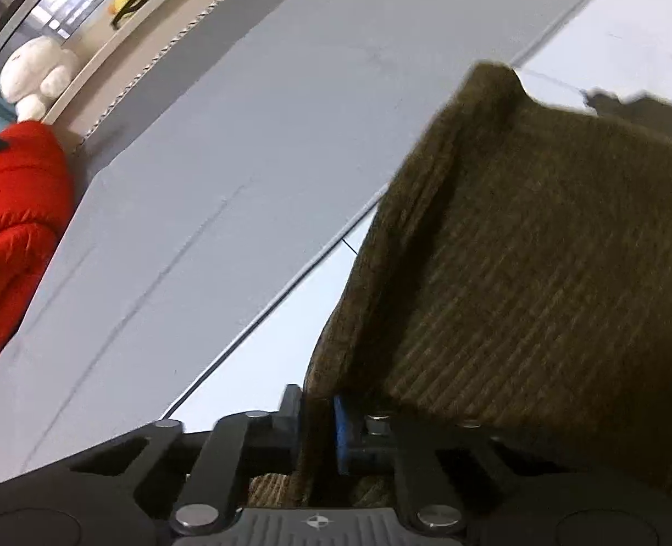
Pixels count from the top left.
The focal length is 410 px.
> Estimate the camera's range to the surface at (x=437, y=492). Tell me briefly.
Approximately 6.2 centimetres.
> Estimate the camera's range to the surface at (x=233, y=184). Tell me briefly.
Approximately 36.8 centimetres.
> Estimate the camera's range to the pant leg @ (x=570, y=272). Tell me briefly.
Approximately 11.9 centimetres.
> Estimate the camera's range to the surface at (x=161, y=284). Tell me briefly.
Approximately 35.8 centimetres.
